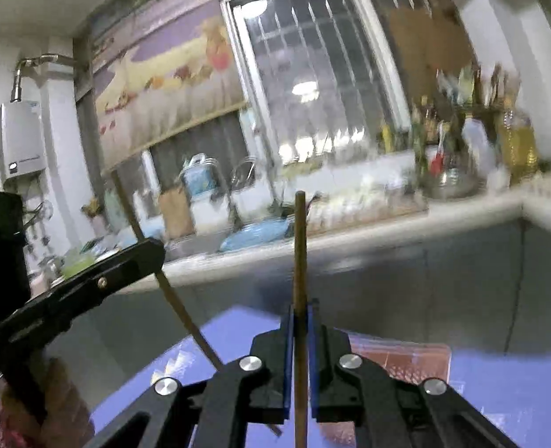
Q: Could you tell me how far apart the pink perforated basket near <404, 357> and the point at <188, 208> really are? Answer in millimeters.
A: 1304
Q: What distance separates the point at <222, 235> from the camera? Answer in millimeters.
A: 1202
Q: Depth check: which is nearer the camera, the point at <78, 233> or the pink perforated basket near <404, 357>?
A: pink perforated basket near <404, 357>
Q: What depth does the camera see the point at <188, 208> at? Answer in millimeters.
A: 1394
